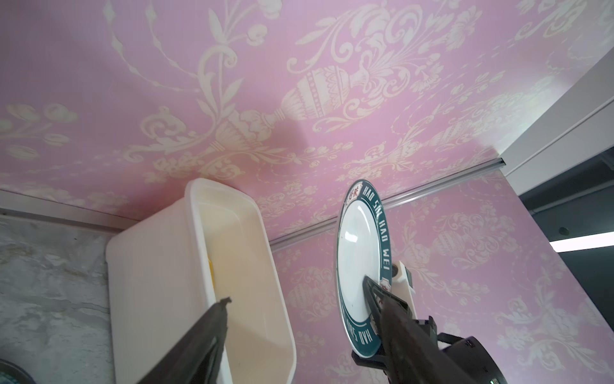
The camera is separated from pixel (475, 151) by 0.66 m.
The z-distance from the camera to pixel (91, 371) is 0.27 m.
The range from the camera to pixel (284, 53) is 0.23 m.
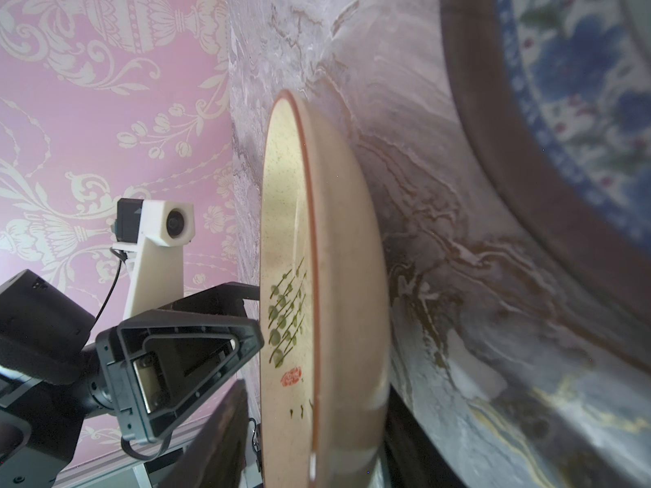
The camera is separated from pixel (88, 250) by 0.42 m.
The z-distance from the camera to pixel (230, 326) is 0.15 m.
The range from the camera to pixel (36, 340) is 0.17 m.
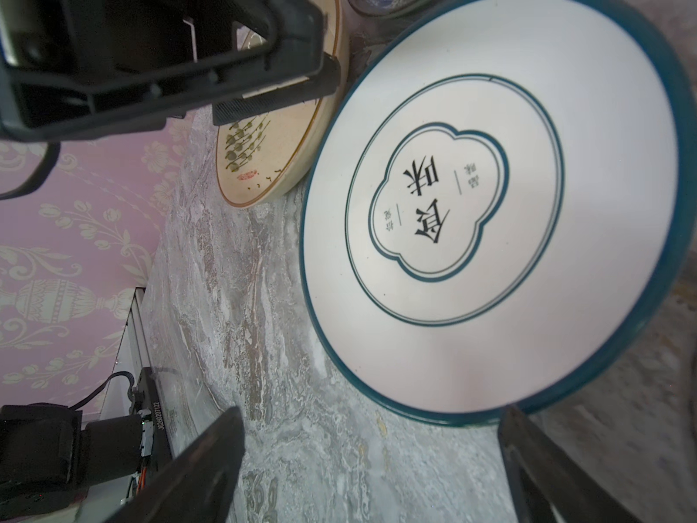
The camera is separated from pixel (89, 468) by 0.34 m.
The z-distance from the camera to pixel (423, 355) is 0.13 m.
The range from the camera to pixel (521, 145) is 0.12 m.
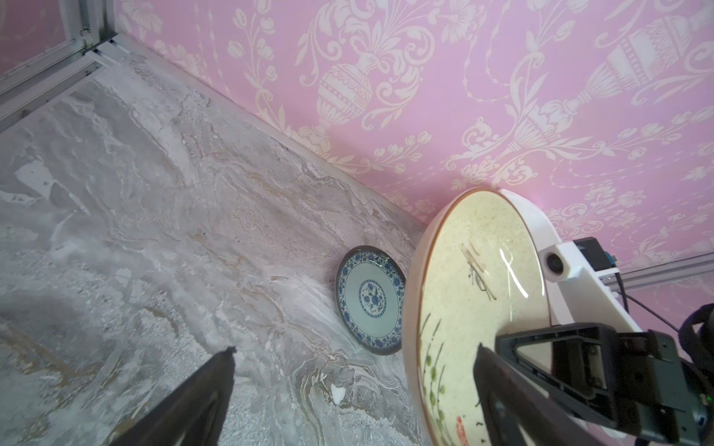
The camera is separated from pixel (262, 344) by 0.27 m.
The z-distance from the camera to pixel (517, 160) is 0.46 m.
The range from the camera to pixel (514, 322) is 0.22 m.
